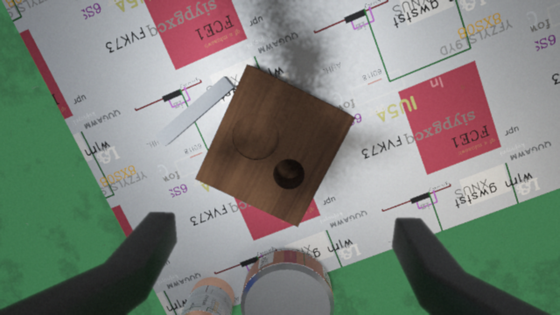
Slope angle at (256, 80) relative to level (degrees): 0
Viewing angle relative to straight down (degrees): 12
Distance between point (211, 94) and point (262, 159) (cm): 7
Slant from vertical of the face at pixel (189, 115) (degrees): 89
